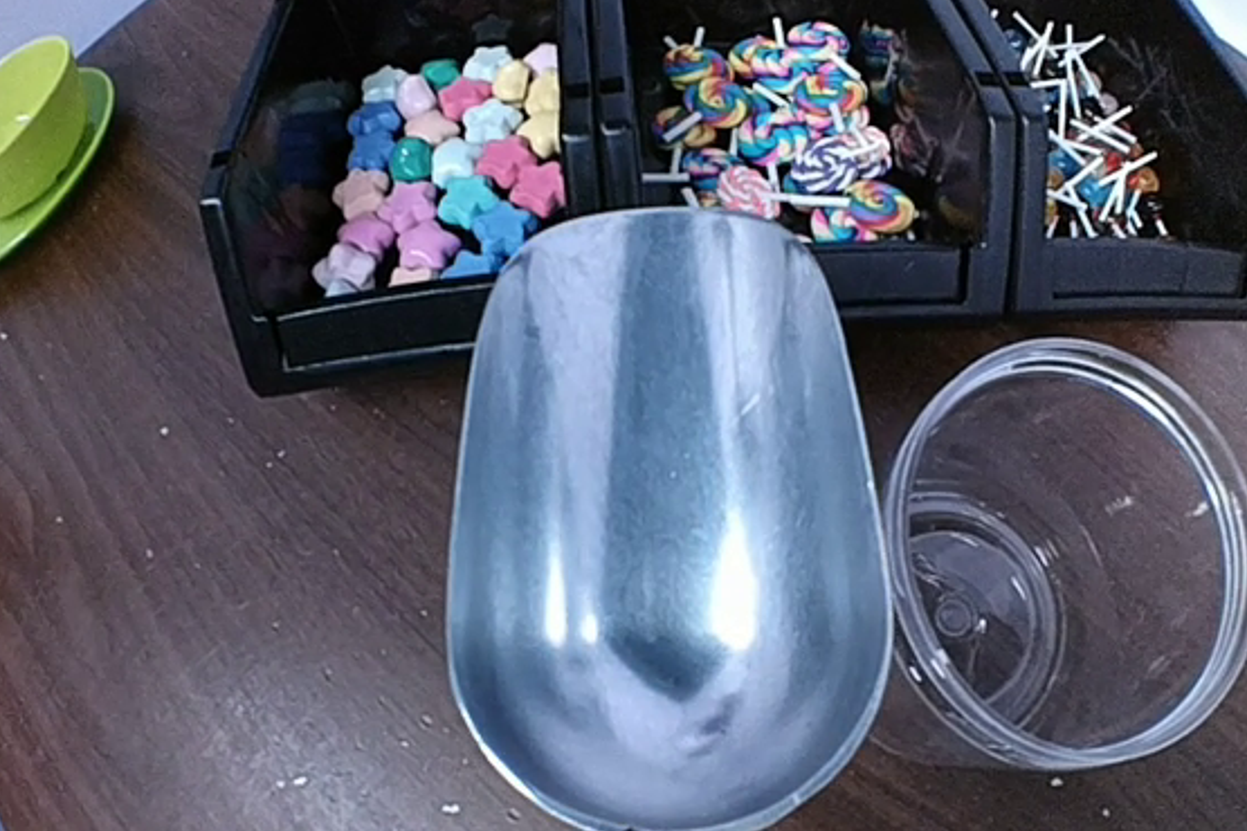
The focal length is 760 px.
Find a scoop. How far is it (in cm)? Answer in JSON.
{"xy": [672, 618], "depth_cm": 10.3}
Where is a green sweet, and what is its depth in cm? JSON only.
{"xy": [412, 165], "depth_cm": 26.7}
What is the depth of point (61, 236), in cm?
29.3
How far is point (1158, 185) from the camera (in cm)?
26.2
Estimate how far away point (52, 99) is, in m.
0.26
